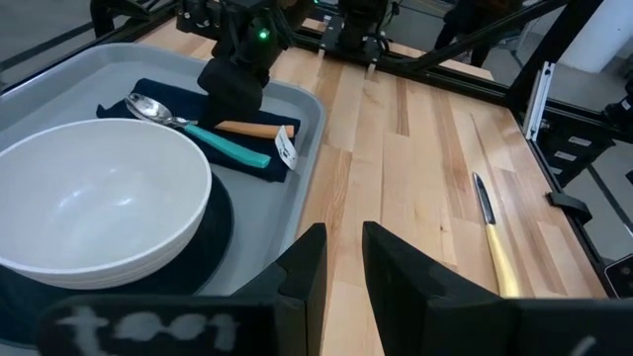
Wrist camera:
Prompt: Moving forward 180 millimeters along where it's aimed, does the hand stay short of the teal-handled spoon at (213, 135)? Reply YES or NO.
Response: YES

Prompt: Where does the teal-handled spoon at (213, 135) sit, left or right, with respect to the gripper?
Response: Left, that's it.

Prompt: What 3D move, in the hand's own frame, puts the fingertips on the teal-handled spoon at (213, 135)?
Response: Move the gripper 137 millimeters to the left, 25 millimeters down and 281 millimeters forward.

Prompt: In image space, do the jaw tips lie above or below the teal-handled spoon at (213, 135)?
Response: The jaw tips appear below the teal-handled spoon at (213, 135) in the frame.

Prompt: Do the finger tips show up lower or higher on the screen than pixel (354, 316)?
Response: The finger tips are higher in the camera image.

